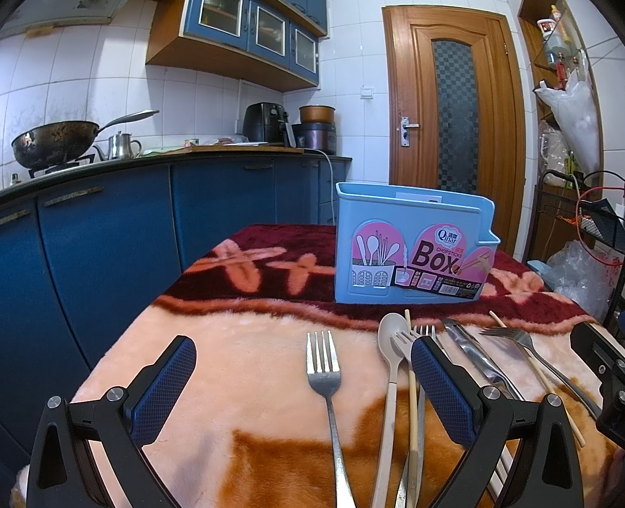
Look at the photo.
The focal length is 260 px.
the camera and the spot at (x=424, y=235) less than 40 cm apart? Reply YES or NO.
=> YES
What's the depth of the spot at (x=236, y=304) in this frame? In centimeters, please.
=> 26.0 cm
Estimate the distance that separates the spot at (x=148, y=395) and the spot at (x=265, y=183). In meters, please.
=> 0.958 m
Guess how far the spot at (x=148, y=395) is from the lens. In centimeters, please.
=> 6.1 cm
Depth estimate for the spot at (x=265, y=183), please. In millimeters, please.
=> 956 mm
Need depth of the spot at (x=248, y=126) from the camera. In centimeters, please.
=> 120.7 cm
